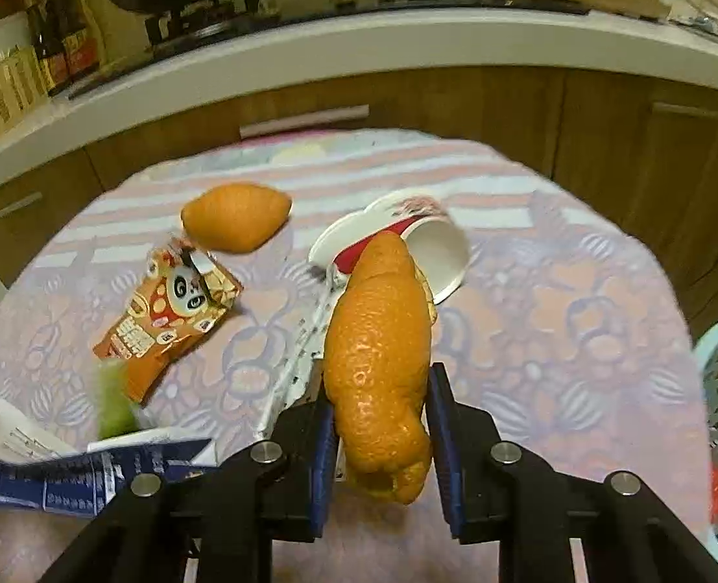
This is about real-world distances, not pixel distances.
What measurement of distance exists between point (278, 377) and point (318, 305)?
5.1cm

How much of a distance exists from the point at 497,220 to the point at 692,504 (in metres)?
0.220

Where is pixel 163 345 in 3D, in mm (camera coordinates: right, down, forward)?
(-117, 33, 216)

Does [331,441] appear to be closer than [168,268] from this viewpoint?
Yes

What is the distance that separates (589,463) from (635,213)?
509 millimetres

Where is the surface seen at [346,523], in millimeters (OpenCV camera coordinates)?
(-7, 102, 155)

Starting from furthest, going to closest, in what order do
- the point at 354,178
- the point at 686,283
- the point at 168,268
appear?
the point at 686,283 > the point at 354,178 > the point at 168,268

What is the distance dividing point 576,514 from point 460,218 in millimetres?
228

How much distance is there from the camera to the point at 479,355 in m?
0.197

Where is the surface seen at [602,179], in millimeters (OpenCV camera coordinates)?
(332, -153, 459)

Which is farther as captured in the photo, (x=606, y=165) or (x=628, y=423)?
(x=606, y=165)

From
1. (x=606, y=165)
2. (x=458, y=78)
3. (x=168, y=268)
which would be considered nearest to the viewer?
(x=168, y=268)

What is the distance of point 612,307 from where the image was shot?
0.681 ft

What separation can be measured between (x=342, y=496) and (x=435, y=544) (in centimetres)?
4.7

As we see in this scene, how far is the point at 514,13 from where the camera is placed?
0.342 meters

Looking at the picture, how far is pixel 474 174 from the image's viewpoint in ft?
0.962

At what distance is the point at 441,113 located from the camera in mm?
403

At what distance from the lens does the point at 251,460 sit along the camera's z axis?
77mm

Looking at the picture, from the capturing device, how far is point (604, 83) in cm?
35.7

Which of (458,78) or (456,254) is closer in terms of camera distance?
(456,254)

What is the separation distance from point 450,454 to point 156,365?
0.190m

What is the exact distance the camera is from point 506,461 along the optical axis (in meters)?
0.073

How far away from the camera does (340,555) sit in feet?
0.477
